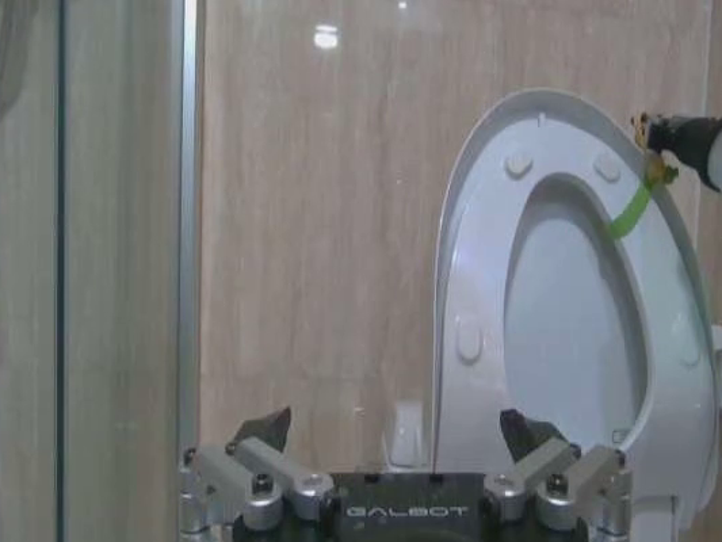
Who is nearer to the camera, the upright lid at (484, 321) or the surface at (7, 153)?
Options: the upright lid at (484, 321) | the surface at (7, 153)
the surface at (7, 153)
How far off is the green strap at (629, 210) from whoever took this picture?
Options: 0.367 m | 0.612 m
0.612 m
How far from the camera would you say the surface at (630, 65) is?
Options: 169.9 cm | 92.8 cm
92.8 cm
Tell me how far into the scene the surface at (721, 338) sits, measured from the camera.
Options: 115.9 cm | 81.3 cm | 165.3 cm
81.3 cm
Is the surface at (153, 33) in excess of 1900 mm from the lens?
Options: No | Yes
No
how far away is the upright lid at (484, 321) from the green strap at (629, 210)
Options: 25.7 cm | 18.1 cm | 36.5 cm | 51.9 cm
25.7 cm
